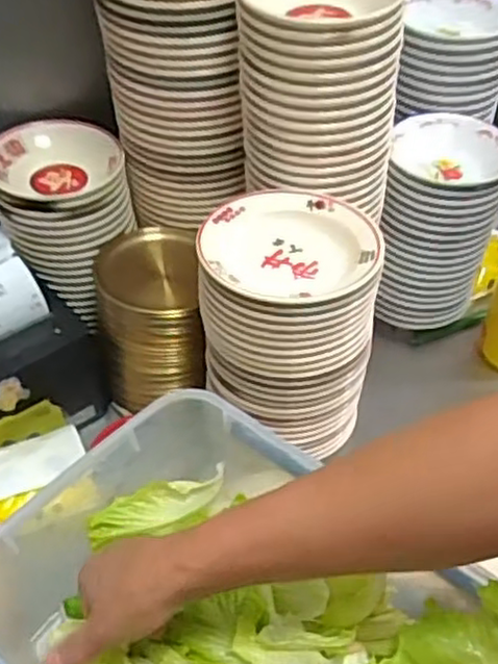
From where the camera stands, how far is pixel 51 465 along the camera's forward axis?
66.3 cm

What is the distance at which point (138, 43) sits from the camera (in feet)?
2.204

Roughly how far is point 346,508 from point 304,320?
0.234 meters

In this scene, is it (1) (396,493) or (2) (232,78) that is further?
(2) (232,78)

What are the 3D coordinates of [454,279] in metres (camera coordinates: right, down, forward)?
(0.222, -0.053, 0.794)

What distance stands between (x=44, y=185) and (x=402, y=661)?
1.838 feet

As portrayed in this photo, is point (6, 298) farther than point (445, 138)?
No

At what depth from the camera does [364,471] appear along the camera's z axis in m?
0.369

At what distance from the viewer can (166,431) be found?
0.702 meters

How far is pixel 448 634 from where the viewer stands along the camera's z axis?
0.432 m

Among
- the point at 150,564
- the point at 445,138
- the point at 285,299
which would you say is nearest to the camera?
the point at 150,564

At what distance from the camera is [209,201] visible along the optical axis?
2.493 feet

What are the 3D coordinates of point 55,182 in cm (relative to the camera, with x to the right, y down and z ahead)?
(-18.6, -13.9, 76.3)

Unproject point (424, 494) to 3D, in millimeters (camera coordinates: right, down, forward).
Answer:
(89, 82, 353)

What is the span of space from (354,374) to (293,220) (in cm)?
14.0

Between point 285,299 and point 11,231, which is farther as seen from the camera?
point 11,231

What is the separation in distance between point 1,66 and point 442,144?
0.475 meters

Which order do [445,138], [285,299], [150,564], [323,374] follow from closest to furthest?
1. [150,564]
2. [285,299]
3. [323,374]
4. [445,138]

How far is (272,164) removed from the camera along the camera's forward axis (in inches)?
27.60

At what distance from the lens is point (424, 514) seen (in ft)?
1.163

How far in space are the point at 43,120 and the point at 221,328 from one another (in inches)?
12.43

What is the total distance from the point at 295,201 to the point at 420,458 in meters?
0.345

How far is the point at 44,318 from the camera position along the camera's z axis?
2.296 ft
